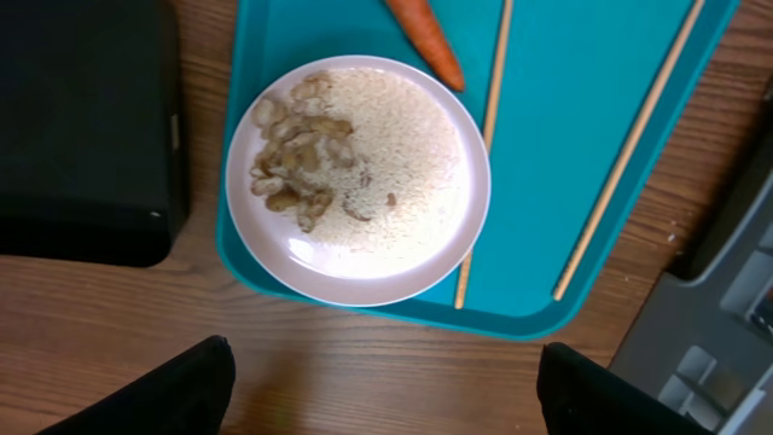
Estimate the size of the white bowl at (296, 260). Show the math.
True span: about 18.5 cm
Edges: (226, 181), (490, 181)
Span in the image = 490 - 226 = 264 px
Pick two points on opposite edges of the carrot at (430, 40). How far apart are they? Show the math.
True span: about 1.8 cm
Edges: (418, 49), (442, 33)
Span in the image = sqrt((442 - 418)^2 + (49 - 33)^2) = 29 px
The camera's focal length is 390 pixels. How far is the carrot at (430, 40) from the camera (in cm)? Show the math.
Distance from the camera = focal length * true span / span in the image = 390 * 1.8 / 29 = 24.2 cm
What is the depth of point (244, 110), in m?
0.265
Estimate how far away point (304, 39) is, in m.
0.256
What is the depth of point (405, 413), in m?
0.394
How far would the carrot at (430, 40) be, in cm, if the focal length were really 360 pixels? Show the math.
Distance from the camera = focal length * true span / span in the image = 360 * 1.8 / 29 = 22.3 cm
